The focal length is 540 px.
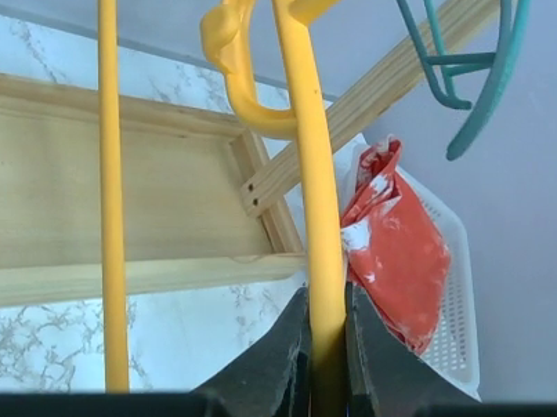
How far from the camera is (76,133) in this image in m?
0.660

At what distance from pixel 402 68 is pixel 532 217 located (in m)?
0.457

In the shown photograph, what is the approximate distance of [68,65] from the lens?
71.9cm

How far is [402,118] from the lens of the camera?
108.9 centimetres

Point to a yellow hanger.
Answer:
[293, 130]

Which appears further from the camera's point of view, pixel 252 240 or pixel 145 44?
pixel 145 44

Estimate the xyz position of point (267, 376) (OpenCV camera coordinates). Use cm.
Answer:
(-0.2, 2.8, 8.9)

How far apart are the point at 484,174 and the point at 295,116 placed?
90.3 centimetres

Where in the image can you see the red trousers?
(395, 258)

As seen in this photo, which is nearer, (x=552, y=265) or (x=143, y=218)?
(x=143, y=218)

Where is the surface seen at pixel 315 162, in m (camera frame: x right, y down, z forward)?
(0.008, -0.010, 0.120)

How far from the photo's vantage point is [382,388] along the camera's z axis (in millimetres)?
82

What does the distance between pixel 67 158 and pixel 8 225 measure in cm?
11.1

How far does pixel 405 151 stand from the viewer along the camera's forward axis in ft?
3.540

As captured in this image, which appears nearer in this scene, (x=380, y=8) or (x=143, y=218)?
(x=143, y=218)

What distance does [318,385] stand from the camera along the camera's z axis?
0.106 meters

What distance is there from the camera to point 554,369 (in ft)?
2.755

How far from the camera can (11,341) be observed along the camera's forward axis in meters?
0.504

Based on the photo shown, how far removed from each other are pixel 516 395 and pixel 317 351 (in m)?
0.924
